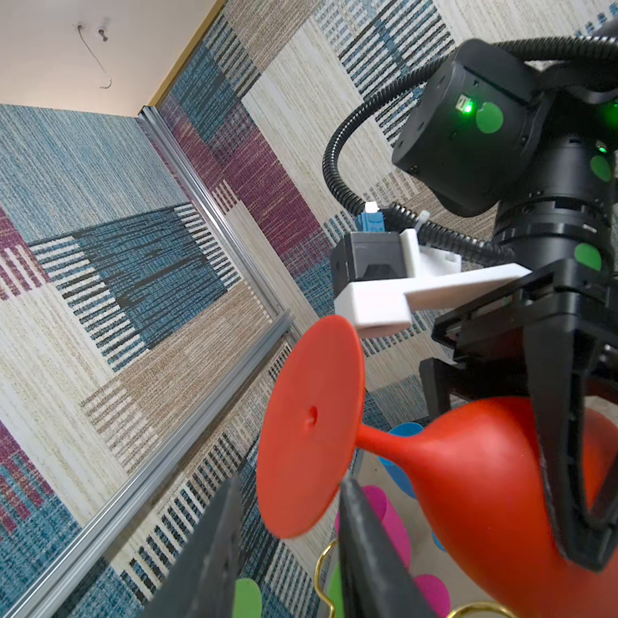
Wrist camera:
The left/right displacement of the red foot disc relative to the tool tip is 0.4 inches to the right.
